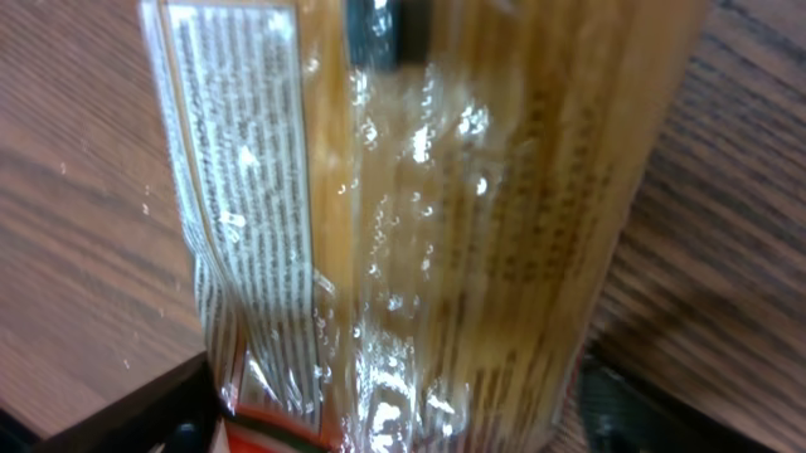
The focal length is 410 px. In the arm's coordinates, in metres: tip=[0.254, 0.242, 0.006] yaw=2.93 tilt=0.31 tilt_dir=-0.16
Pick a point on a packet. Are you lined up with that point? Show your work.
Packet: pixel (428, 214)
Where the gripper would land: (398, 374)
Gap right in the picture ~ 0.010 m
Gap up in the picture ~ 0.049 m
Picture right, in the arm's axes = (cos(yaw), sin(yaw)) = (cos(2.93), sin(2.93)) = (-0.978, 0.210)
Picture up, in the arm's axes = (-sin(yaw), cos(yaw)) = (-0.210, -0.978)
Move = gap right * picture right + gap up * picture up = 0.010 * (-0.978, 0.210) + 0.049 * (-0.210, -0.978) = (-0.020, -0.046) m
Target = tip + move = (0.254, 0.242) + (-0.020, -0.046) = (0.234, 0.196) m
Length of the move = sqrt((-0.020)**2 + (-0.046)**2) = 0.050 m
Lined up (within 0.02 m)? 0.050 >= 0.02, so no
